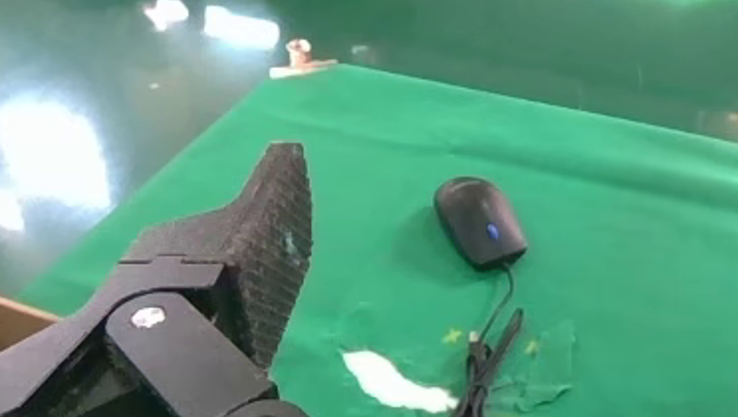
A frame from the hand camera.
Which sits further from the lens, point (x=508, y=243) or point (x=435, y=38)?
Point (x=435, y=38)
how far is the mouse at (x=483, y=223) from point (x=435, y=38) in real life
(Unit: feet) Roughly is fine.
5ft
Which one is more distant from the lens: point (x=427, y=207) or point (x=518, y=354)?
Point (x=427, y=207)
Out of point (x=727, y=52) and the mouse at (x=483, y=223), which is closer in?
The mouse at (x=483, y=223)
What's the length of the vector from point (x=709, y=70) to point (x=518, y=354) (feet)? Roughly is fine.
6ft
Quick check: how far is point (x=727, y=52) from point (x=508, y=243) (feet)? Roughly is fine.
6ft
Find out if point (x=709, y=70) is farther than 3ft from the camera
Yes
